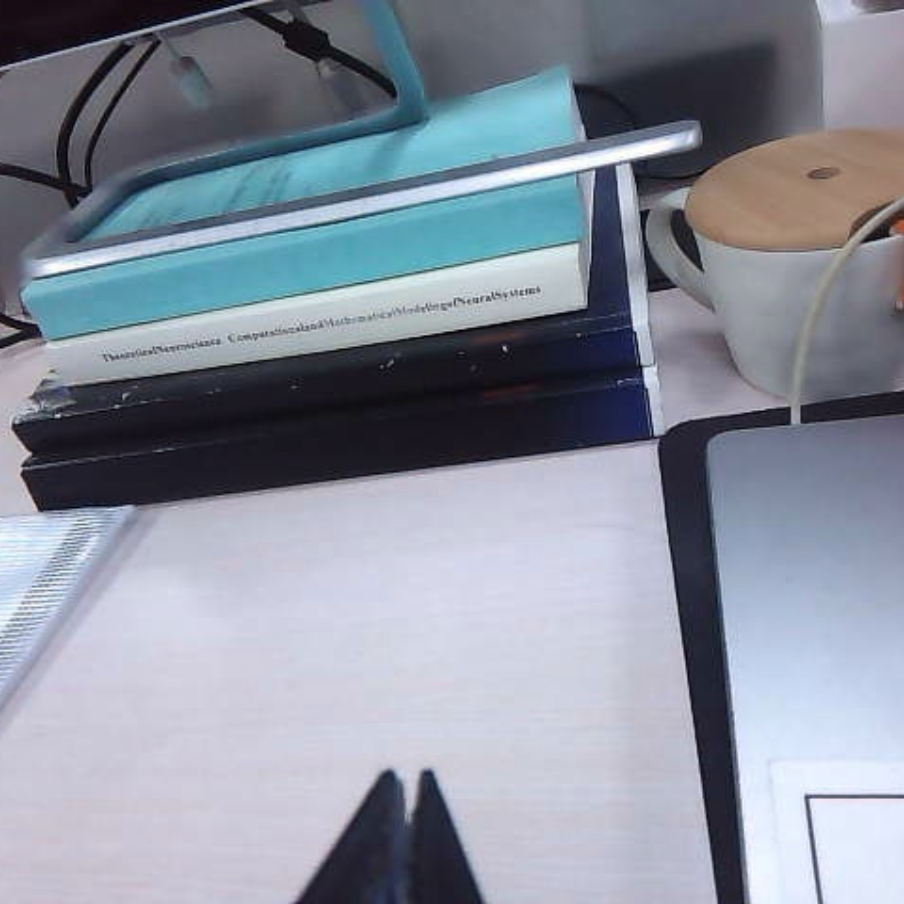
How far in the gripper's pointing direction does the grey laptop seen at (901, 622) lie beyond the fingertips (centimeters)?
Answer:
10.8 cm in the pointing direction.
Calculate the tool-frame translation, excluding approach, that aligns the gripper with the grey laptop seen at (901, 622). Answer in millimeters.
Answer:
Move 113 mm to the right and 74 mm down.
